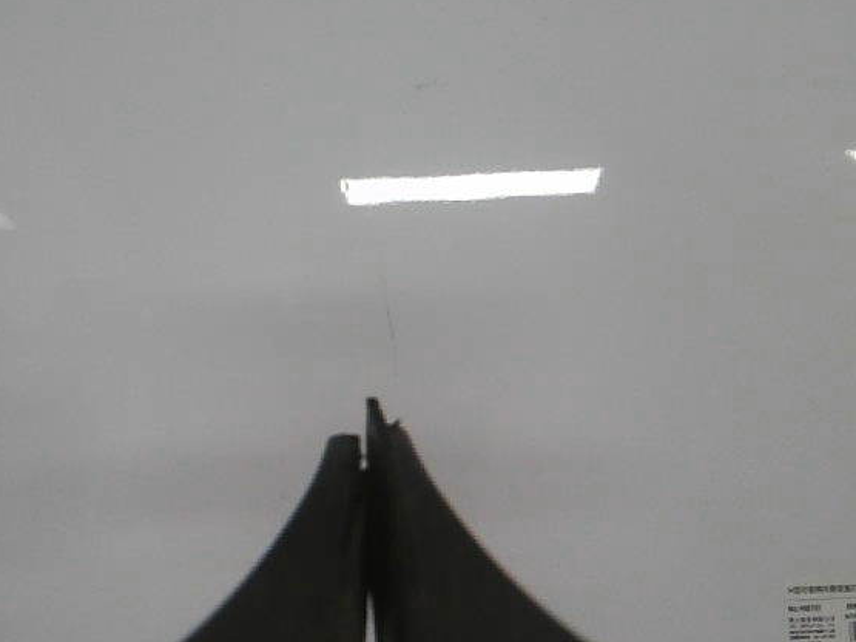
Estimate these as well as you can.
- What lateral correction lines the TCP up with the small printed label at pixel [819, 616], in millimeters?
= 168 to the right
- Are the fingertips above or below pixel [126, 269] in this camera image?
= below
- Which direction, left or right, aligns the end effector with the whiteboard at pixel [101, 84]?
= left
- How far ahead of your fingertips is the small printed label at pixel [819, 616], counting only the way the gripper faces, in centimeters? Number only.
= 12.6
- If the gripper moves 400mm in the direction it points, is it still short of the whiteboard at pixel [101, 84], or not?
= no
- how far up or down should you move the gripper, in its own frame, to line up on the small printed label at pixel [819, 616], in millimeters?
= 146 down
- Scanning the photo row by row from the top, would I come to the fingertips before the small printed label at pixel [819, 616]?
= yes
